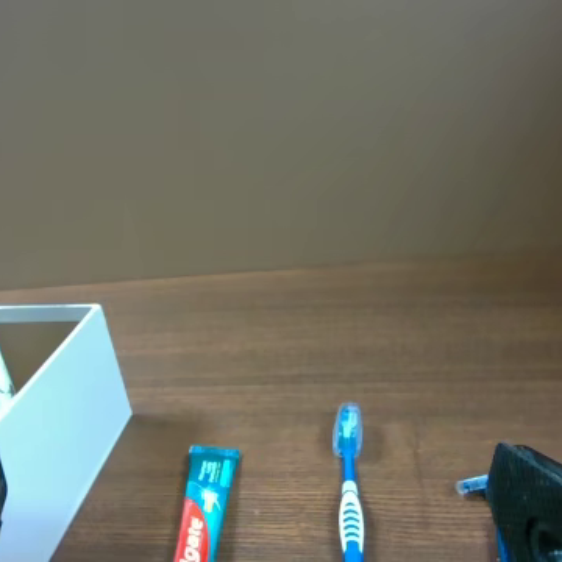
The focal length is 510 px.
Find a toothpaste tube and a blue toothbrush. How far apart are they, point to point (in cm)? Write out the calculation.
Toothpaste tube: pixel (213, 461), depth ≈ 33.6 cm
Blue toothbrush: pixel (348, 414), depth ≈ 34.4 cm
Gap in the image plane ≈ 9.6 cm
Depth gap = 34.4 - 33.6 = 0.8 cm
Total distance = sqrt(gap in the image plane^2 + depth gap^2) = sqrt(9.6^2 + 0.8^2) = 9.6 cm
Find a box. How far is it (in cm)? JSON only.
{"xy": [56, 431], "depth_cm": 30.3}
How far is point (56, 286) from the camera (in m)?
0.665
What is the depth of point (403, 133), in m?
0.545
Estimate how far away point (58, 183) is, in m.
0.600
